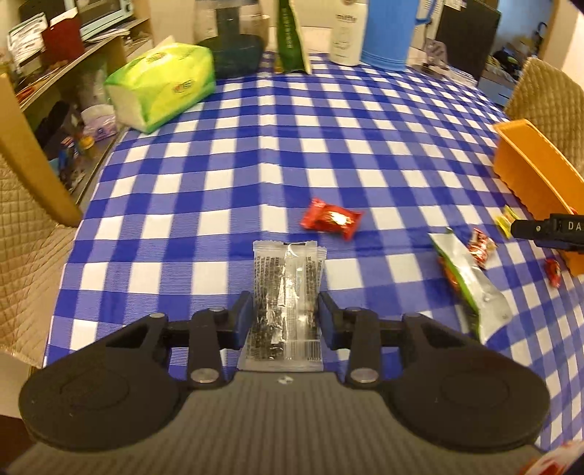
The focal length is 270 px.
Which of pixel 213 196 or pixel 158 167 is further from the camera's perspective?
pixel 158 167

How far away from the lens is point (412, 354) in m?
0.07

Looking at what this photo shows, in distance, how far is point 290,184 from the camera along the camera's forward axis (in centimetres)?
27.0

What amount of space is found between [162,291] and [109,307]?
5.1cm

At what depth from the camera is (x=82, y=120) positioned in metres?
0.78

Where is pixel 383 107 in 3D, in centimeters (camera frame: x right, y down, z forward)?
(15.6, -19.6, 38.3)

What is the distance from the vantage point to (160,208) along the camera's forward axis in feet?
0.81

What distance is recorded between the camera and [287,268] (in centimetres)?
16.0

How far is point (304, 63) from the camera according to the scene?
425 mm

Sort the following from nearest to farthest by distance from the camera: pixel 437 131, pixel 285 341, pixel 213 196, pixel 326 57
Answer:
pixel 285 341 → pixel 213 196 → pixel 437 131 → pixel 326 57

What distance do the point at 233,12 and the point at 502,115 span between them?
0.63 meters

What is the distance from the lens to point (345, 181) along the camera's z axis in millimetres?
279

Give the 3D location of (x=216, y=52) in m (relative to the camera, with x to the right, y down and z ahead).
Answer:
(-0.116, -0.301, 0.378)

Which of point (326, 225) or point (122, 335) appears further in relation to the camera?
point (326, 225)

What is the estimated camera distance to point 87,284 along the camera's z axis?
195mm

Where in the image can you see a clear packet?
(284, 303)

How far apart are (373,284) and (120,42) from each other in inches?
45.28

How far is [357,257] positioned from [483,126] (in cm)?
44.0
